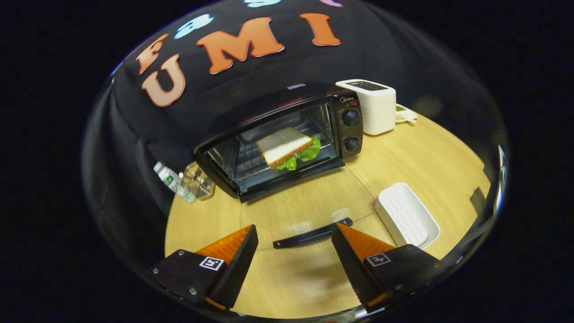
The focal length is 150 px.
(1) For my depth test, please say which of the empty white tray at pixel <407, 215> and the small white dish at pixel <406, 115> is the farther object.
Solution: small white dish
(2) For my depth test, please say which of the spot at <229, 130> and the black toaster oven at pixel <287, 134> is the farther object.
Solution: black toaster oven at pixel <287, 134>
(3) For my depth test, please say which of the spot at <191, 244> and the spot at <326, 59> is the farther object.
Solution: spot at <326, 59>
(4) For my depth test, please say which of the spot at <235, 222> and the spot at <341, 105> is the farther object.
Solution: spot at <235, 222>
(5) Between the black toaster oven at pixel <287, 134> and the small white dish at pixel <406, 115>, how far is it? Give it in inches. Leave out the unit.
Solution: 18.8
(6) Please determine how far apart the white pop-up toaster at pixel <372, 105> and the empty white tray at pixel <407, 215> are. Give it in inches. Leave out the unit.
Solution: 12.1
